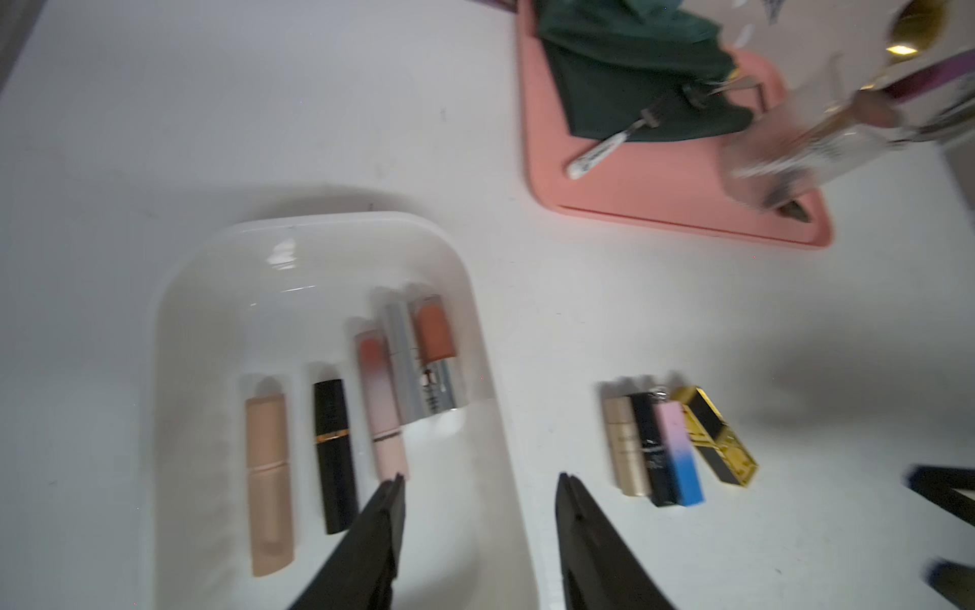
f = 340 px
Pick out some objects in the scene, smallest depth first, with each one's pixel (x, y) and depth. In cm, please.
beige lipstick tube: [269, 498]; 18.5 cm
black and gold tube: [339, 499]; 19.3 cm
white plastic bin: [286, 300]; 23.2 cm
beige lipstick tube: [629, 467]; 24.9 cm
pink and blue tube: [670, 415]; 26.5 cm
black and gold tube: [707, 429]; 26.7 cm
clear plastic cup: [811, 139]; 30.8 cm
fork: [580, 166]; 32.0 cm
pink tray: [676, 186]; 36.3 cm
dark green cloth: [610, 61]; 37.6 cm

